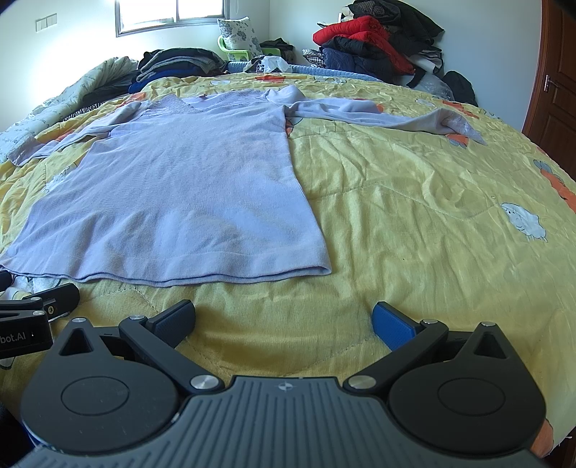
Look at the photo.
I'm trying to figure out if pixel (498, 228) or pixel (257, 415) is closer to the camera. Which?
Pixel (257, 415)

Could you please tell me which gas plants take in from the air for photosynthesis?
Carbon dioxide

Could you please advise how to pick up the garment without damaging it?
Pinch the fabric gently and lift it slowly so that it doesn't snag or stretch.

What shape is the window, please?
Rectangular

Check whether the yellow quilt located at (413, 215) lies at a greater depth than pixel (488, 268).
Yes

Are the camera and the lilac sweater located at (172, 187) separated by more than 10 centimeters?
Yes

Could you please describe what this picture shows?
A long-sleeved, pale lavender garment is spread out on a yellow patterned quilt, with piles of clothes and bedding behind it and black gripper parts in the foreground.

What's the 3D distance pixel (229, 259) to the yellow quilt located at (413, 215), in centimetres?
~15.3 centimeters

